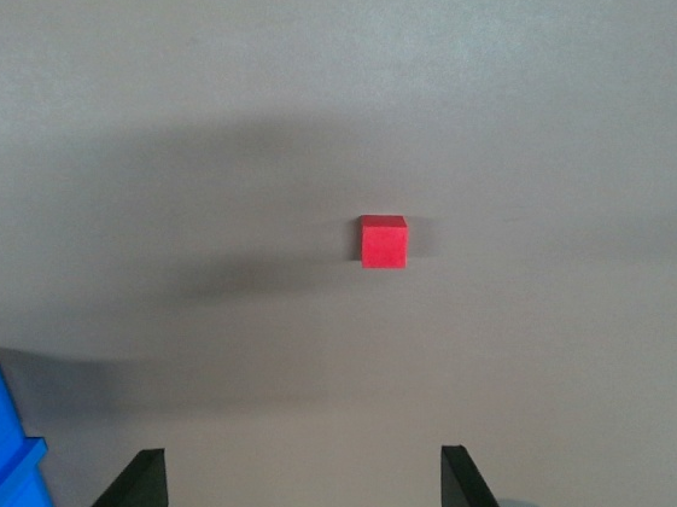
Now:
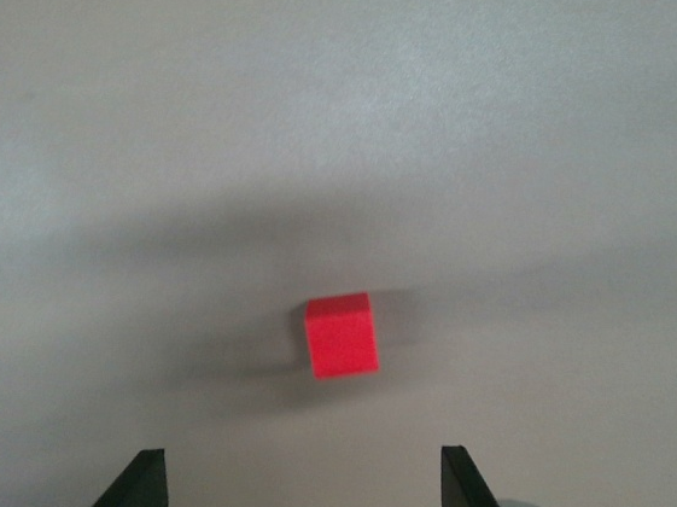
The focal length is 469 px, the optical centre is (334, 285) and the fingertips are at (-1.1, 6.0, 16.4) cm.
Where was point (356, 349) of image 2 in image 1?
[392, 252]
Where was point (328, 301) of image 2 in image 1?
[375, 218]
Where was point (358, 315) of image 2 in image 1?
[397, 230]
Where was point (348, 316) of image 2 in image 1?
[389, 230]
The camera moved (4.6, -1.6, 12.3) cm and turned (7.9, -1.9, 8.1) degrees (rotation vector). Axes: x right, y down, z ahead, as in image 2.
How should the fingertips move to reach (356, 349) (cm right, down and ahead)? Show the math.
Same point in image 1: (392, 252)
Lens distortion: small
Without the rotation = (392, 252) rotated by (-7.9, 1.9, -8.1) degrees = (407, 308)
Parallax in x = 407 - 356 = 51 px
Pixels from centre = 407 - 334 = 73 px
Depth = (focal length * move right - pixels from centre * move ahead) / parallax = (469 * 4.6 - 73 * 12.3) / 51 = (2157.4 - 897.9) / 51 = 1259.5 / 51 = 24.7 cm
Right of the camera = (x - centre x) * depth / focal length = (356 - 334) * 24.7 / 469 = 1.2 cm
Down from the camera = (y - centre y) * depth / focal length = (349 - 285) * 24.7 / 469 = 3.4 cm
Offset = (right, down, depth) - fingertips = (1.2, 3.4, 24.7) - (-1.1, 6.0, 16.4) = (2.3, -2.6, 8.3) cm
Would the fingertips close on that exact spot? no
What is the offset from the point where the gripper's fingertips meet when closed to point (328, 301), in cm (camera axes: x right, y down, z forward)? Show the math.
Same point in image 1: (375, 218)
Lens distortion: small
Without the rotation = (375, 218) rotated by (-7.9, 1.9, -8.1) degrees = (385, 277)
Parallax in x = 385 - 328 = 57 px
Pixels from centre = 385 - 334 = 51 px
Depth = (focal length * move right - pixels from centre * move ahead) / parallax = (469 * 4.6 - 51 * 12.3) / 57 = (2157.4 - 627.3) / 57 = 1530.1 / 57 = 26.8 cm
Right of the camera = (x - centre x) * depth / focal length = (328 - 334) * 26.8 / 469 = -0.3 cm
Down from the camera = (y - centre y) * depth / focal length = (301 - 285) * 26.8 / 469 = 0.9 cm
Offset = (right, down, depth) - fingertips = (-0.3, 0.9, 26.8) - (-1.1, 6.0, 16.4) = (0.8, -5.1, 10.4) cm
Would the fingertips close on that exact spot? no
